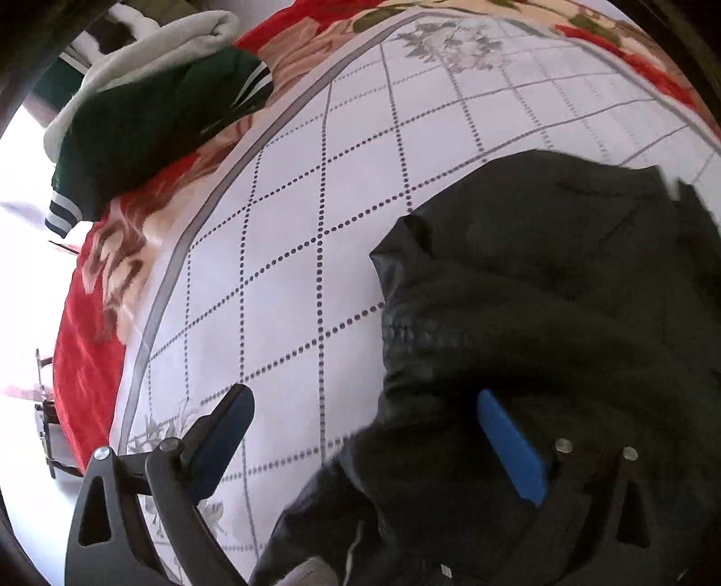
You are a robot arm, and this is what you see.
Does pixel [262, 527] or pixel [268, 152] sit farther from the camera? pixel [268, 152]
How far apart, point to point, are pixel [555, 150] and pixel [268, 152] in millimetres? 201 millimeters
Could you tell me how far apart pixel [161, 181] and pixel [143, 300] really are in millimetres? 123 millimeters
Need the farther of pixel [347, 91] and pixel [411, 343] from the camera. pixel [347, 91]
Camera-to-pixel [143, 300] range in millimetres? 184 millimeters
